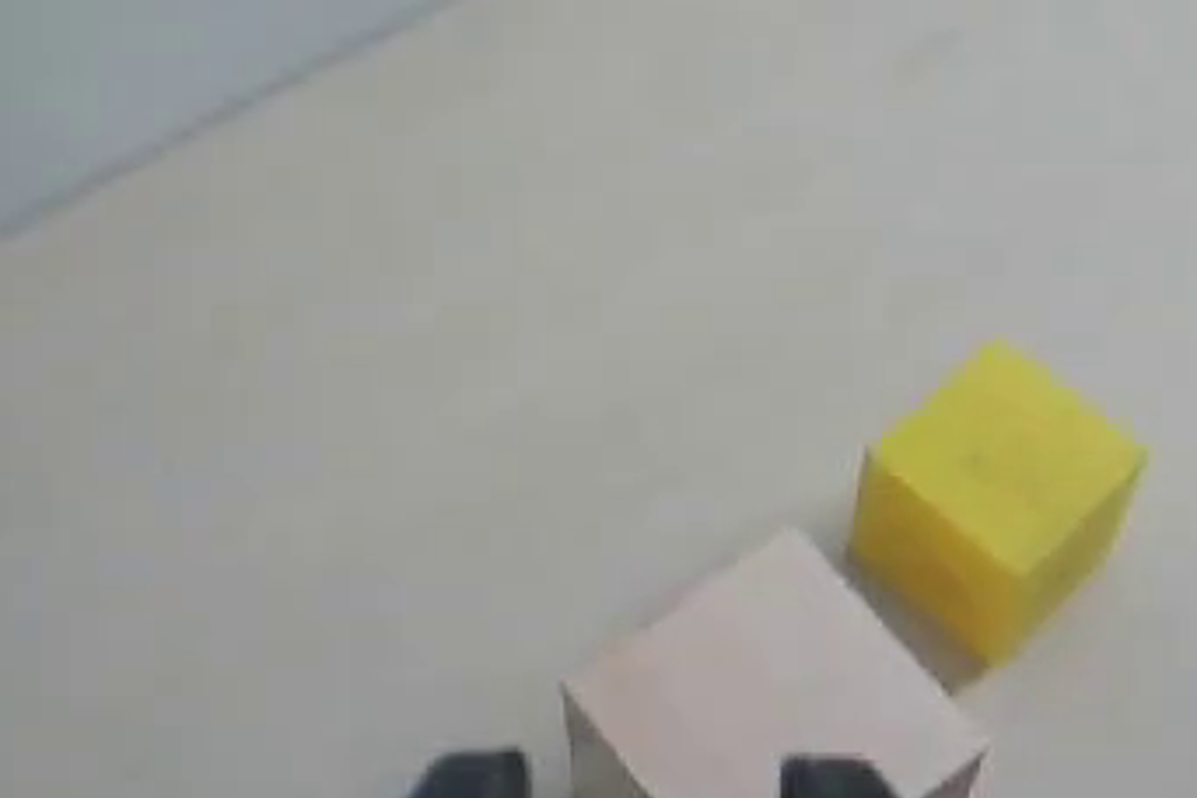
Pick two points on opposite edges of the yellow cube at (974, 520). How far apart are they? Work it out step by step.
True size ≈ 8.1 cm
Opposite edges: (911, 600), (1072, 397)
Apparent size = √((1072 - 911)² + (600 - 397)²) = 259 px
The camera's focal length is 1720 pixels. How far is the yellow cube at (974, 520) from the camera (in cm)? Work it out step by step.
Depth = focal length · true size / apparent size = 1720 · 8.1 / 259 = 53.8 cm
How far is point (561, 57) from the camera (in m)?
0.686
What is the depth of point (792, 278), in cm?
62.5
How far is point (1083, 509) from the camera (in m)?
0.500
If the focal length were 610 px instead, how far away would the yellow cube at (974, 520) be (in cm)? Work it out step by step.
Depth = focal length · true size / apparent size = 610 · 8.1 / 259 = 19.1 cm
